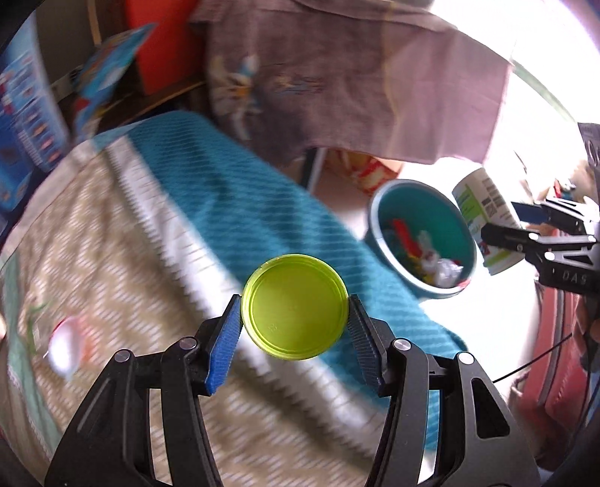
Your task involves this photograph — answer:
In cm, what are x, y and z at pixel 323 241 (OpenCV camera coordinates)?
(3.5, -0.3, 26.3)

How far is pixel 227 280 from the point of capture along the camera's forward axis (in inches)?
8.45

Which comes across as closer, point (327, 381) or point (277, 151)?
point (327, 381)

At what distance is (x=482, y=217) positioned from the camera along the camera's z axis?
0.474 ft

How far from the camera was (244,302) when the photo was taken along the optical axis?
11.2 centimetres

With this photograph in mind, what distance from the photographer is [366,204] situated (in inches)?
36.18

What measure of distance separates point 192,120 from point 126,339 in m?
0.364

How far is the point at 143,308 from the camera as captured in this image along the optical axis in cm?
19.1

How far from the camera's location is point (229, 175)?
285 mm

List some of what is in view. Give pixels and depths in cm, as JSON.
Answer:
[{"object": "green lid", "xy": [294, 306], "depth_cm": 11.8}]

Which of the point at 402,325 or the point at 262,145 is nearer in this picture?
the point at 402,325

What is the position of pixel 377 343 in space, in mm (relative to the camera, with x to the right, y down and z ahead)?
(32, 38, 78)

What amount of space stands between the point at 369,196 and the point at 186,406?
99.5 cm

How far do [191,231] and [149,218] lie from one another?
0.064 meters

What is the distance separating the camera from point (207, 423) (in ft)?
0.470

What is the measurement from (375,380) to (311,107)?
505mm

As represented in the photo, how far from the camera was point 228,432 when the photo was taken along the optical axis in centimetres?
14.1

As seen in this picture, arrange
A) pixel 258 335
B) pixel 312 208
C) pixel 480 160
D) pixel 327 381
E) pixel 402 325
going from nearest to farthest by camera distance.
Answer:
1. pixel 258 335
2. pixel 327 381
3. pixel 402 325
4. pixel 312 208
5. pixel 480 160
